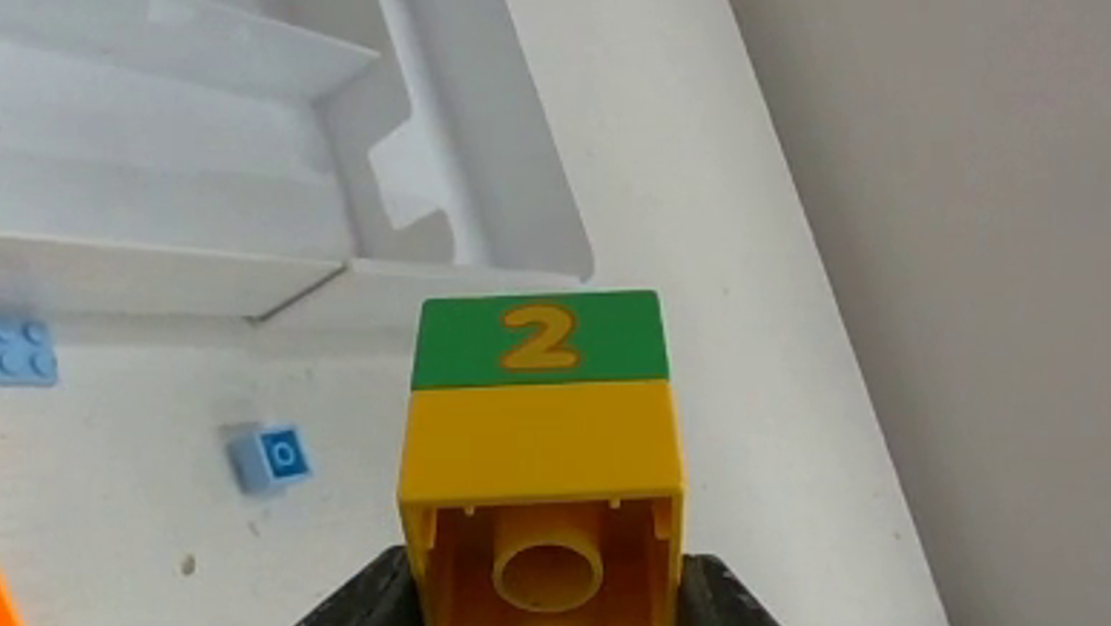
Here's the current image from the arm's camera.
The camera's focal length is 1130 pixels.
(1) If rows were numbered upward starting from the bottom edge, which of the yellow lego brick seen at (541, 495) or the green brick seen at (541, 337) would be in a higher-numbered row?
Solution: The green brick.
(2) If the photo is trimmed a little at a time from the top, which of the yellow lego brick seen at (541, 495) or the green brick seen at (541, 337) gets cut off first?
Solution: The green brick.
